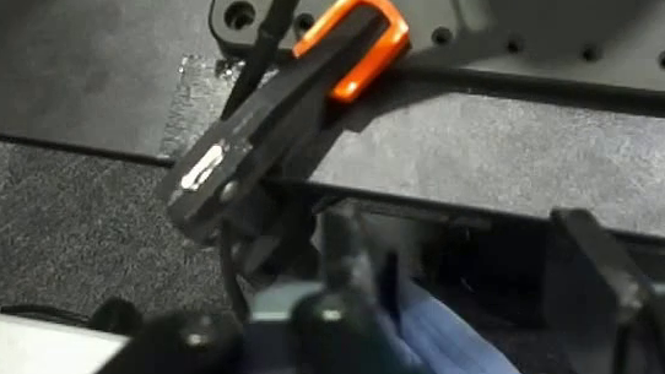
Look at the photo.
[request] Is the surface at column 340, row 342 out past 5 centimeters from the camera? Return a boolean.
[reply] True
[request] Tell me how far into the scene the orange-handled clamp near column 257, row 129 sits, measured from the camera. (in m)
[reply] The camera is 0.303 meters from the orange-handled clamp near column 257, row 129.
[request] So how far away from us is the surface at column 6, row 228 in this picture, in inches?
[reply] About 49.9 inches from the camera.
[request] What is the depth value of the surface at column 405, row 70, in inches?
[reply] 13.1 inches or so.
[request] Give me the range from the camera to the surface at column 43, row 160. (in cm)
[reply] Maybe 128.4 centimeters.
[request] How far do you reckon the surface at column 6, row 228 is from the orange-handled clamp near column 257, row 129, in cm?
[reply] I'd say 106.3 centimeters.
